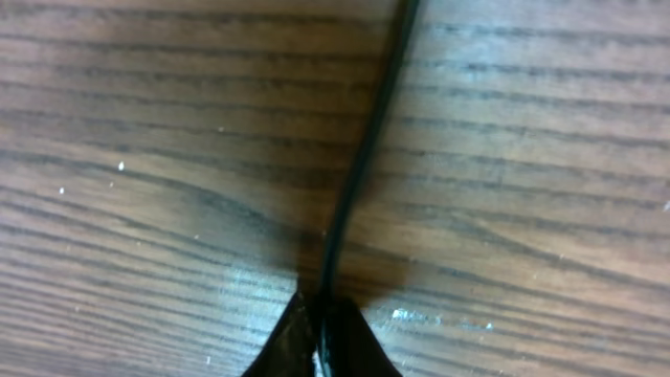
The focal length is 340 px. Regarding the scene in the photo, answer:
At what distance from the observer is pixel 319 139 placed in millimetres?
81

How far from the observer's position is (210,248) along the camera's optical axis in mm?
92

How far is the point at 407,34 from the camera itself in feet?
0.237

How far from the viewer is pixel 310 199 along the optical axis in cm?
8.6

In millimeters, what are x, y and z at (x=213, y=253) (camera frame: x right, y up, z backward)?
(-33, -18, -93)

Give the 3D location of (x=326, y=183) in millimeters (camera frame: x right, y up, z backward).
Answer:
(-1, 1, -85)

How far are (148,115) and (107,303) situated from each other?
0.197 feet

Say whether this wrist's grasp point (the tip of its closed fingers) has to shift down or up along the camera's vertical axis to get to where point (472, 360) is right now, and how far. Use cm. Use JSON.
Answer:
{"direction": "down", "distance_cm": 1.7}

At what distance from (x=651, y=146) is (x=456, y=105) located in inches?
1.83

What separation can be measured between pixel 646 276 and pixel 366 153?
0.268 feet

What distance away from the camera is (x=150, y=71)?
0.254 feet

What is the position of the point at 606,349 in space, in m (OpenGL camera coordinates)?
(0.080, -0.047, -0.097)

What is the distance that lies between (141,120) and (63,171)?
0.088ft

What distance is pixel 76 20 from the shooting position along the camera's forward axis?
0.244 ft

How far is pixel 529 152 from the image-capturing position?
8.0 cm

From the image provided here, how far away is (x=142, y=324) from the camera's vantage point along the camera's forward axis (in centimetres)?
10.2

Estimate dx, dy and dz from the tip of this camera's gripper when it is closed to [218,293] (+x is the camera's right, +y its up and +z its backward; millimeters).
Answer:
(-32, 4, -2)

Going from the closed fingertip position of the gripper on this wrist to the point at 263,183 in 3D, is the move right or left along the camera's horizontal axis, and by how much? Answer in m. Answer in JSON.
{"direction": "left", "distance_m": 0.017}

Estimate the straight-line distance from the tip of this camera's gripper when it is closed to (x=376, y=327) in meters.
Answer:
0.015

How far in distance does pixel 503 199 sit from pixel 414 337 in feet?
0.156

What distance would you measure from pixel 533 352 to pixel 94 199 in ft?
0.429

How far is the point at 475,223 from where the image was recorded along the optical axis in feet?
0.283
